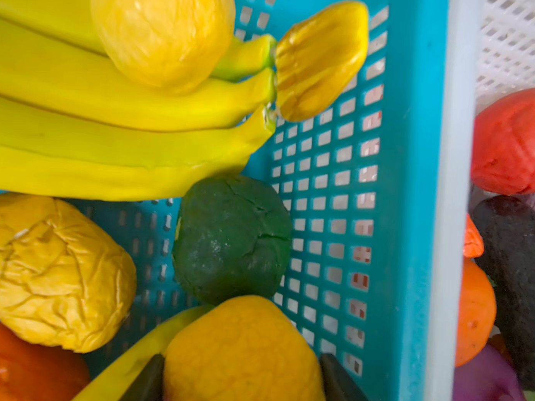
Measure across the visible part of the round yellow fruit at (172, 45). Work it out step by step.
True size ≈ 4.9 cm
Endpoints: (103, 45), (229, 45)
Size in pixels = 229 − 103 = 126 px
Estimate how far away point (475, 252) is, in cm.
18.5
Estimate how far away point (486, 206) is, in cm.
21.4
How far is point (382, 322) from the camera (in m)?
0.097
